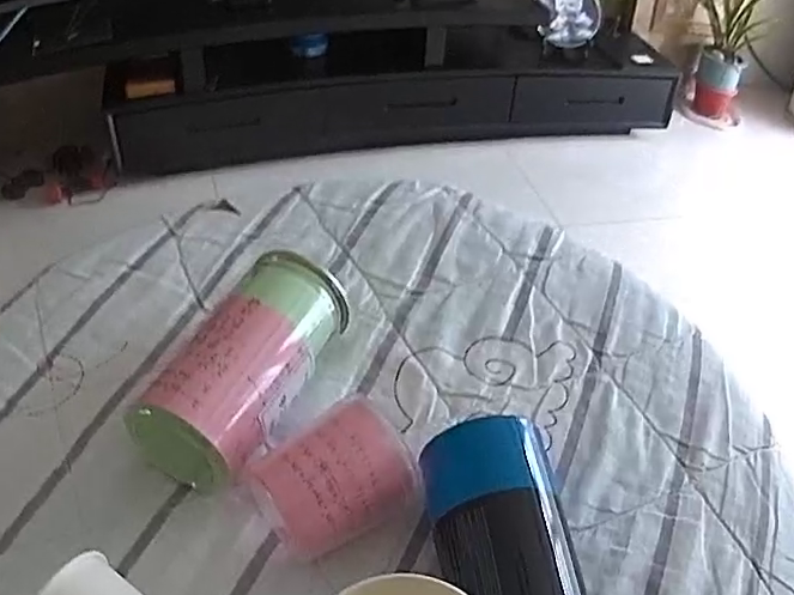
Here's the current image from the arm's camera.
Q: If I put my fingers on the left side of the pink-wrapped cup seen at x=341, y=475, from the camera's view, are they between the pink-wrapped cup seen at x=341, y=475 and the blue cap seen at x=489, y=454?
A: No.
Q: Putting the pink-wrapped cup seen at x=341, y=475 into the spot the blue cap seen at x=489, y=454 currently occupies means moving it which way in the image, left or right?
A: Right.
